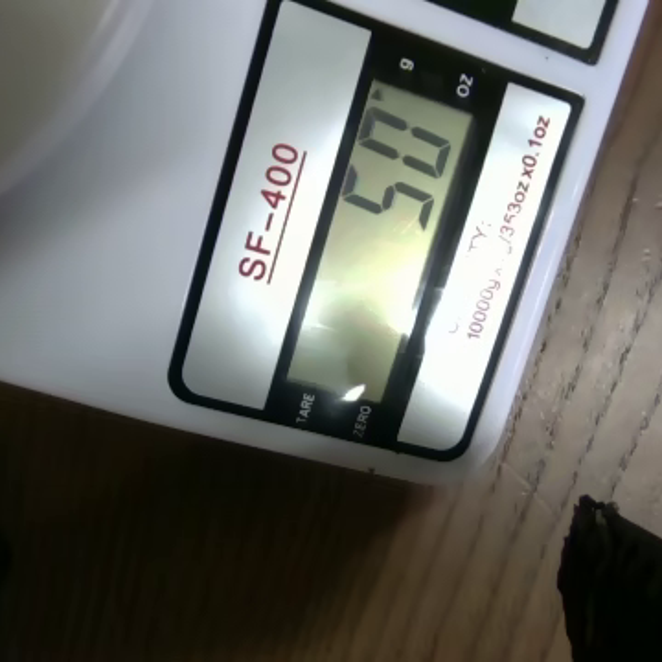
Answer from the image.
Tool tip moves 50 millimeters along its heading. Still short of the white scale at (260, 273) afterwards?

nope

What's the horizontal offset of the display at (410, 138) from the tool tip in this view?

right 21 millimeters

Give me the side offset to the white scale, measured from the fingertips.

left 4 millimeters

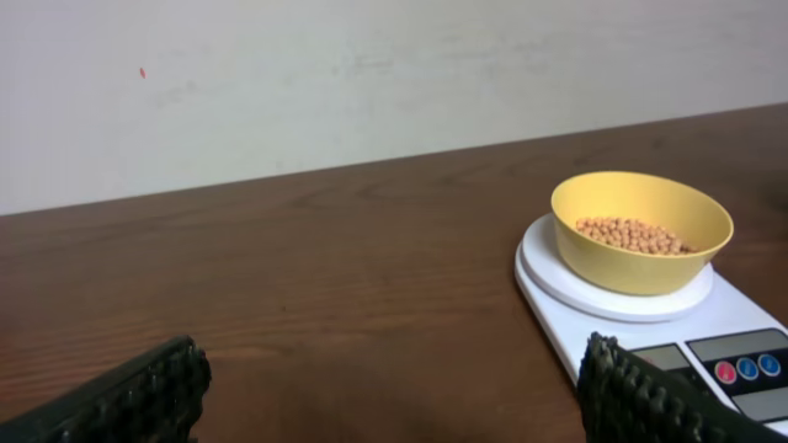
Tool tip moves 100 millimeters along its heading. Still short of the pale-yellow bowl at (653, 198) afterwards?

yep

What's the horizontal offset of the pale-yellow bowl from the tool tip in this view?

right 209 millimeters

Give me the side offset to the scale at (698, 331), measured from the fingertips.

right 206 millimeters

